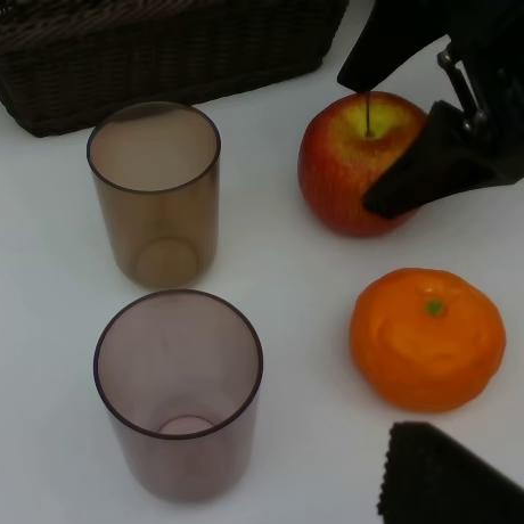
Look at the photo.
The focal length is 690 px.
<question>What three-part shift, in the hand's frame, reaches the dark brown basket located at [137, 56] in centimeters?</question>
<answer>Left by 2.0 cm, up by 3.1 cm, forward by 38.1 cm</answer>
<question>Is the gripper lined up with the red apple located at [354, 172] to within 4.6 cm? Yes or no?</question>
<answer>No</answer>
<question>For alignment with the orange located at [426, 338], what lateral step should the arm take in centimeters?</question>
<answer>Right by 12.1 cm</answer>
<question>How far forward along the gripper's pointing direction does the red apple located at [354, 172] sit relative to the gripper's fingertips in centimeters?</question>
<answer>Roughly 27.4 cm</answer>
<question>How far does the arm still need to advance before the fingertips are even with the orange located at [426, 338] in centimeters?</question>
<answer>Roughly 18.9 cm</answer>
